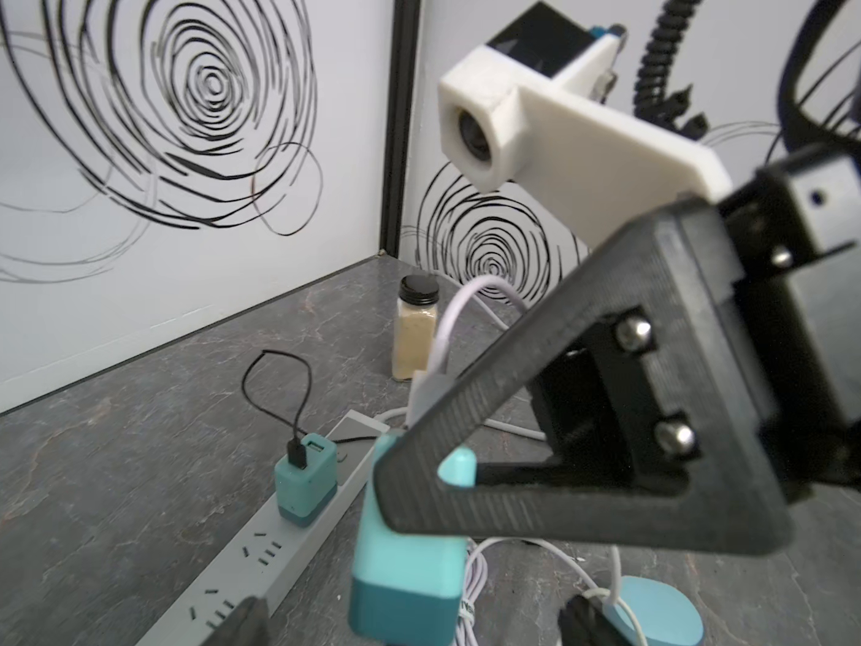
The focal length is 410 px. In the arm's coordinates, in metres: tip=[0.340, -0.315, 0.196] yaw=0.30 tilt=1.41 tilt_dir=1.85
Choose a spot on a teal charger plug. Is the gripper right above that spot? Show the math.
Teal charger plug: at (403, 573)
Going straight down, the gripper lands at: (412, 605)
Error right in the image ≈ -0.003 m
Error up in the image ≈ -0.001 m
Image right, in the arm's axes = (cos(yaw), sin(yaw)) = (cos(0.30), sin(0.30)) = (0.955, 0.296)
Image up, in the arm's axes = (-sin(yaw), cos(yaw)) = (-0.296, 0.955)
Move = error right × image right + error up × image up = -0.003 × (0.955, 0.296) + (-0.001) × (-0.296, 0.955) = (-0.003, -0.002) m
New position = tip + move = (0.340, -0.315) + (-0.003, -0.002) = (0.337, -0.317) m
Length of the move = √((-0.003)² + (-0.002)²) = 0.004 m
Lined up (within 0.02 m)? 0.004 < 0.02, so yes
